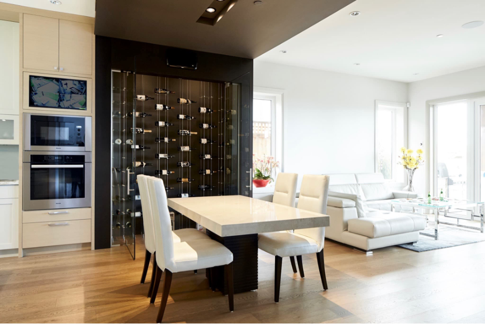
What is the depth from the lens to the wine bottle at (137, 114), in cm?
455.1
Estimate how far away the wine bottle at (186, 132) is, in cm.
484.0
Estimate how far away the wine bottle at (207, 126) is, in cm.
492.2
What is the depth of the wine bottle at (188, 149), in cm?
480.5
